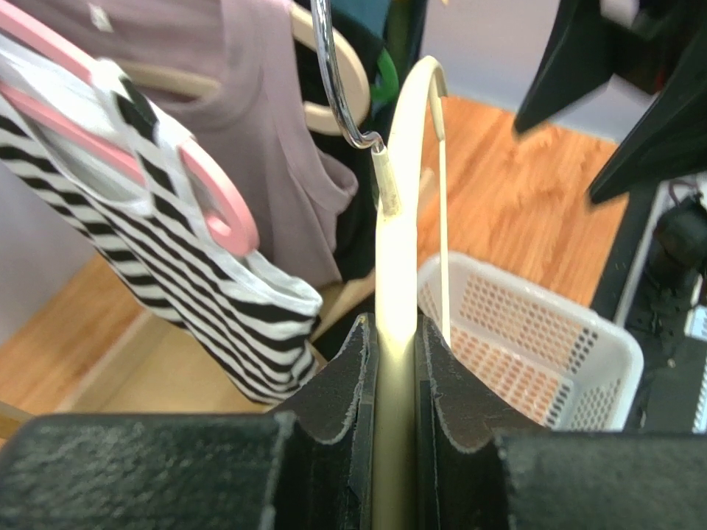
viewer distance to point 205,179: 23.9 centimetres.
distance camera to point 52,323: 72.7 centimetres.
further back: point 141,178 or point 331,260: Point 331,260.
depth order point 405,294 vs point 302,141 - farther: Point 302,141.
